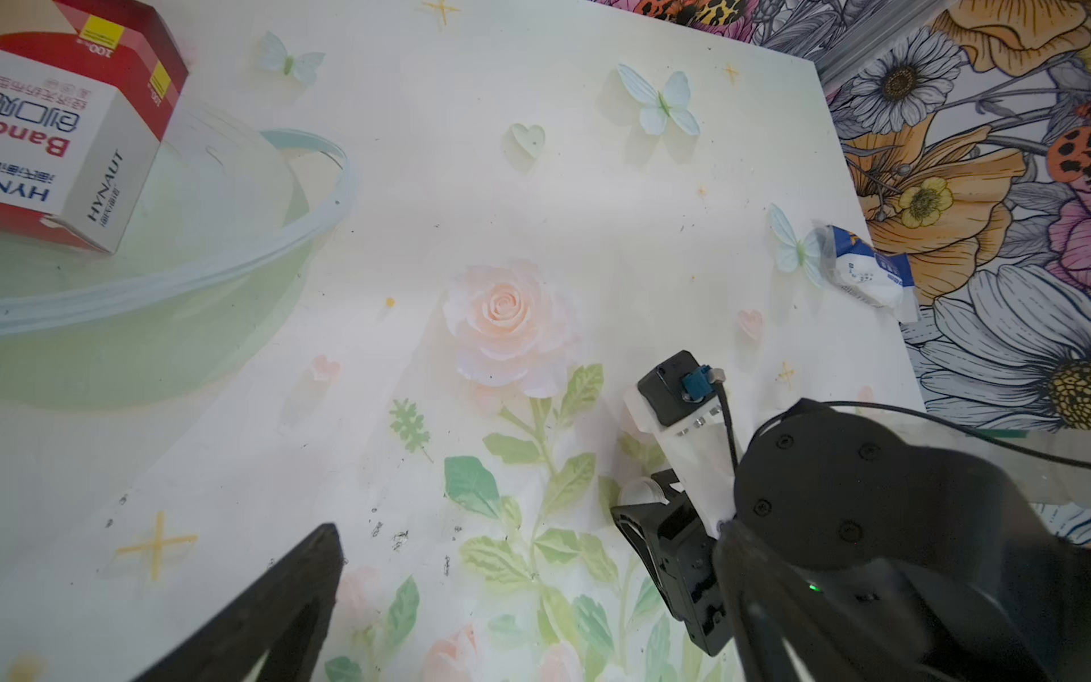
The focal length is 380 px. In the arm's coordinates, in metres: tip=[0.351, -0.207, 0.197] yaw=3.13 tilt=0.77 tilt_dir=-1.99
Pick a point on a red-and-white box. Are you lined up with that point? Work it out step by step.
Red-and-white box: at (92, 69)
Going straight down, the gripper lands at: (436, 468)
Gap right in the picture ≈ -0.198 m
Gap up in the picture ≈ 0.202 m
Picture right, in the arm's axes = (cos(yaw), sin(yaw)) = (cos(3.13), sin(3.13)) = (-1.000, 0.012)
Picture up, in the arm's axes = (-sin(yaw), cos(yaw)) = (-0.012, -1.000)
Move = gap right × picture right + gap up × picture up = -0.198 × (-1.000, 0.012) + 0.202 × (-0.012, -1.000) = (0.196, -0.204) m
New position = tip + move = (0.351, -0.207) + (0.196, -0.204) = (0.547, -0.411) m
Length of the move = √(0.196² + (-0.204)²) = 0.283 m
Lined up (within 0.02 m)? 0.283 ≥ 0.02, so no
